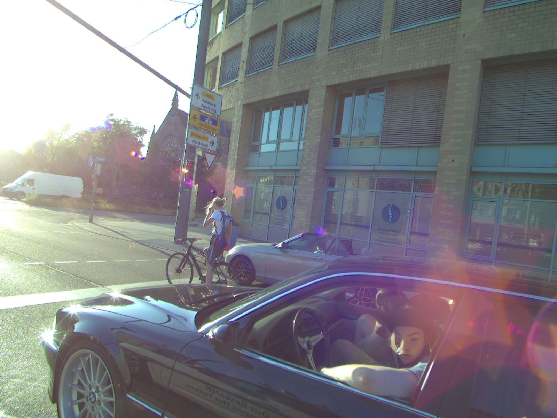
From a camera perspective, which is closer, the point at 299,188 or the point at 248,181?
the point at 299,188

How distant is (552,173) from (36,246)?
47.4 feet

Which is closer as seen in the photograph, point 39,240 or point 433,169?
point 39,240

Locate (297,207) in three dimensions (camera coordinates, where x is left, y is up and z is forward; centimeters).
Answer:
(-80, 5, 1492)

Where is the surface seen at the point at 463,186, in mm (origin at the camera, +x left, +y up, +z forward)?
(-5774, 684, 11026)

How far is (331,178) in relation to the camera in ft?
52.1

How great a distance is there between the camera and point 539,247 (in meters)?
10.5

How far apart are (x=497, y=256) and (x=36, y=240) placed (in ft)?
46.3

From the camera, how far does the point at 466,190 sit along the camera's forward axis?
11041 mm

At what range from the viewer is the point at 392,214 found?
42.7ft

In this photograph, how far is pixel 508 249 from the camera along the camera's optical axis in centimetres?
1097

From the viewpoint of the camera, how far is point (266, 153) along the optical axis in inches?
700

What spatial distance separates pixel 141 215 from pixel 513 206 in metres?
29.2

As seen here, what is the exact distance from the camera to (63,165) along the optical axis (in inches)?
2747

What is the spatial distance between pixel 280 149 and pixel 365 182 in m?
4.50

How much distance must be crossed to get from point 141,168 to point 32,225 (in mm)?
50769

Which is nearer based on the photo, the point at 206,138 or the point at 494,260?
the point at 494,260

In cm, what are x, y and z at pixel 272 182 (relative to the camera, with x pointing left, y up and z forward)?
(37, 141, 1940)

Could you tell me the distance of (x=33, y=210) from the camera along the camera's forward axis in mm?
20772

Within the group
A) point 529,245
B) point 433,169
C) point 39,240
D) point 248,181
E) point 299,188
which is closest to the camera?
point 39,240

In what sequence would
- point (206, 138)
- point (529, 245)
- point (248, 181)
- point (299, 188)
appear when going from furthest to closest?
point (248, 181) > point (299, 188) > point (206, 138) > point (529, 245)

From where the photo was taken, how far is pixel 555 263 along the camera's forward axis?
33.8 ft

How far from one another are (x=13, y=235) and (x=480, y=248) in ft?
48.2
